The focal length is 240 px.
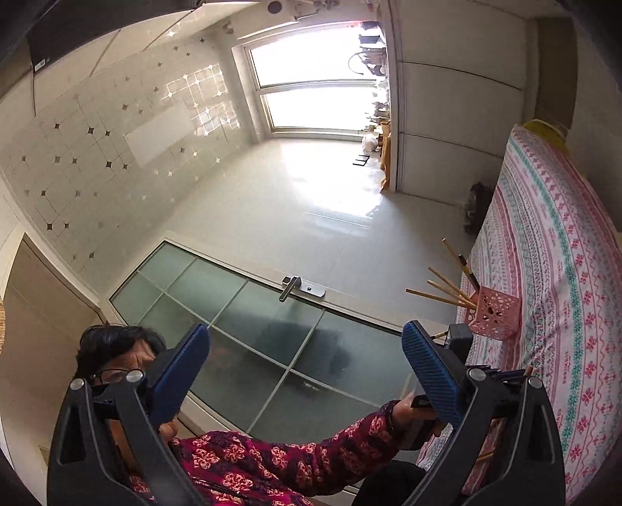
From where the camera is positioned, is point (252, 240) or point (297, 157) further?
point (297, 157)

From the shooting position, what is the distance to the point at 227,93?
177.6 centimetres

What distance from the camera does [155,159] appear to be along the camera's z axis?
1.429 m

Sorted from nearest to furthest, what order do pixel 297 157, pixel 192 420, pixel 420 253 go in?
pixel 192 420 < pixel 420 253 < pixel 297 157

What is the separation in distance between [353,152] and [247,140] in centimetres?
116.1

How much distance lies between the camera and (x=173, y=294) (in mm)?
1009

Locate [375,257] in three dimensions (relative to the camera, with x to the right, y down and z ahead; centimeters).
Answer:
(32.0, -0.3, 109.4)

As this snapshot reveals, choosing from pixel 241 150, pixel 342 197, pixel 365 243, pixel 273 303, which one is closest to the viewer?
pixel 273 303

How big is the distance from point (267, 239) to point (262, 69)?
172.8 centimetres

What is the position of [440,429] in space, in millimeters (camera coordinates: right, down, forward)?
(200, 259, 249)

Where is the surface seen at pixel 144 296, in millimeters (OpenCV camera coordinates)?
(-843, 201, 1028)

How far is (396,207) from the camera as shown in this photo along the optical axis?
1302mm

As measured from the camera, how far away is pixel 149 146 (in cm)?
134.1

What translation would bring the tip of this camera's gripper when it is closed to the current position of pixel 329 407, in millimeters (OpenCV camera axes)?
(65, 417, 494)

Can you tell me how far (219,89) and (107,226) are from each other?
1.507m

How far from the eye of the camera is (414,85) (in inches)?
33.03

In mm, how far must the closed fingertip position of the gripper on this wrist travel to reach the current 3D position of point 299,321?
744

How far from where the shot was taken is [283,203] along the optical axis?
1480 millimetres

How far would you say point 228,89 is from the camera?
5.805 ft

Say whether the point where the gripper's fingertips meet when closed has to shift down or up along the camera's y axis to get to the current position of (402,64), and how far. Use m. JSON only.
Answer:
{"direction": "up", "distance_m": 0.941}

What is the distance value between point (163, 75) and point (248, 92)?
899 mm

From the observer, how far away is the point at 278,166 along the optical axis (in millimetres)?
1842

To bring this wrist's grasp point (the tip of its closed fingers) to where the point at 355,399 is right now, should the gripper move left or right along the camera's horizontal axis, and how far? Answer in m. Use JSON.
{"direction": "right", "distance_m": 0.146}

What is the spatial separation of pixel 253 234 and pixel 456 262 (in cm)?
108.7

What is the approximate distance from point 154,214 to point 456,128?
2.059 m

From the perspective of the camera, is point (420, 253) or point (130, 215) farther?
point (130, 215)

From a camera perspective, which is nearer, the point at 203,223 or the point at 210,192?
the point at 203,223
